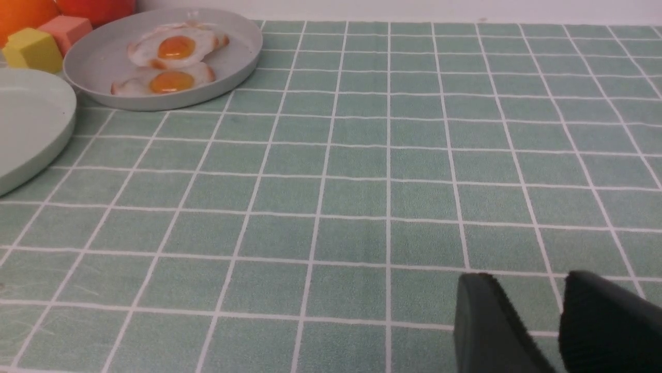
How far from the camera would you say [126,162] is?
36.9cm

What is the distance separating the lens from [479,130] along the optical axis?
1.285ft

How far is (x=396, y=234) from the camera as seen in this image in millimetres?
309

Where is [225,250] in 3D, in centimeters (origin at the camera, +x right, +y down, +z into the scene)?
(-7.4, 3.6, 30.2)

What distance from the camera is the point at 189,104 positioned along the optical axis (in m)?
0.421

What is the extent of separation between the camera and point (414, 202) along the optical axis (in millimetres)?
330

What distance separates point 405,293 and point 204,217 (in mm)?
147

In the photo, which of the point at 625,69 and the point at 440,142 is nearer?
the point at 440,142

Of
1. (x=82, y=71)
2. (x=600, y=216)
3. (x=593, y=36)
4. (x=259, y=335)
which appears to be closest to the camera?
(x=259, y=335)

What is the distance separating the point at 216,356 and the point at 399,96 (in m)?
0.282

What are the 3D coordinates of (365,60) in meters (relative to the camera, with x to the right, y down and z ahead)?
(0.025, -0.139, 0.483)

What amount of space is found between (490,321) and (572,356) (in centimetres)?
3.3

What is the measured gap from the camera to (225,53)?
48.9cm

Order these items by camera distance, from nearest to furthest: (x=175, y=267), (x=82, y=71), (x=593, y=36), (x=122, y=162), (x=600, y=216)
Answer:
(x=175, y=267) < (x=600, y=216) < (x=122, y=162) < (x=82, y=71) < (x=593, y=36)

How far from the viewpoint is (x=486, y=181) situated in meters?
0.345

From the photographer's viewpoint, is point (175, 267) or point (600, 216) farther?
point (600, 216)

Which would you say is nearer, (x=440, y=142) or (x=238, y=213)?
(x=238, y=213)

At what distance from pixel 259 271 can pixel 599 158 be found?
0.269 metres

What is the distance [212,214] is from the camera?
326 mm

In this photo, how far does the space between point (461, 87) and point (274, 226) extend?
0.773 ft

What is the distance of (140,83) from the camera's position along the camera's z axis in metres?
0.439

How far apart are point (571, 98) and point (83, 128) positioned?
0.430 metres

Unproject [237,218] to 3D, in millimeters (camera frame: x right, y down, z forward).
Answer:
(-71, 16, 322)
